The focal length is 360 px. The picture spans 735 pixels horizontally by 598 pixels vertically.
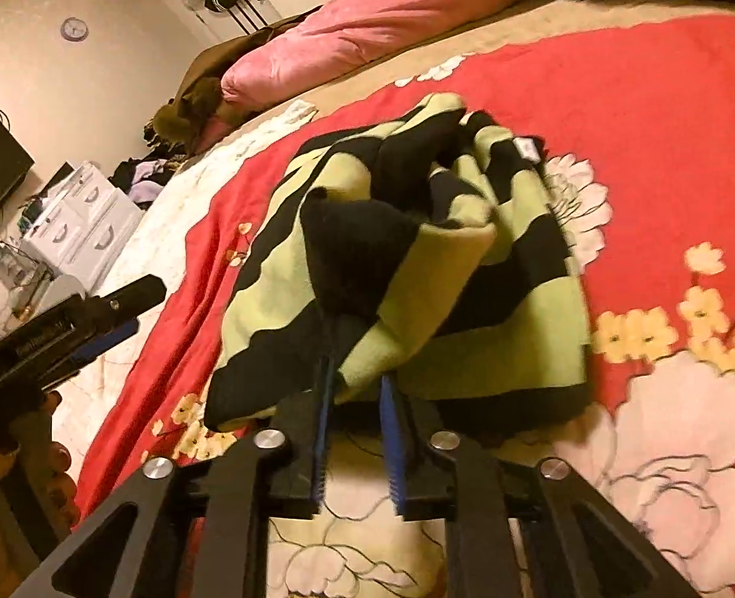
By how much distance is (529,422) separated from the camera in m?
0.13

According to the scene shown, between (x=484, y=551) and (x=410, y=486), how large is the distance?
24 millimetres

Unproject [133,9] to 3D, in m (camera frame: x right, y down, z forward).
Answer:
(-1.946, -2.390, 1.791)

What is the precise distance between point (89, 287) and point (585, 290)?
68.88 inches

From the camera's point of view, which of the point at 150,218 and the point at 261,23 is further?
the point at 261,23

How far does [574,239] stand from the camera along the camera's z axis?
17.9cm

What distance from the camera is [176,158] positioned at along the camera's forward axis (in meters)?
1.82

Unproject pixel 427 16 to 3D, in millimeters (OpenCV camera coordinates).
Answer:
(118, -529, 524)

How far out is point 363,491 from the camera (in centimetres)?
15.9

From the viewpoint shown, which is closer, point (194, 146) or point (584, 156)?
point (584, 156)

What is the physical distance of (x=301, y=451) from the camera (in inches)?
3.03

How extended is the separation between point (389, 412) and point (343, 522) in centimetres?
10.0

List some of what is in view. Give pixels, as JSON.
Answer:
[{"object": "garment", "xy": [418, 276]}]

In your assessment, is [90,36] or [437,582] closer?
[437,582]

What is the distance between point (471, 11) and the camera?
1.658ft

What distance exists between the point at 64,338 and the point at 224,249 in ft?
0.93

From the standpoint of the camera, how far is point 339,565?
137 millimetres

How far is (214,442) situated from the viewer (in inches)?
9.12
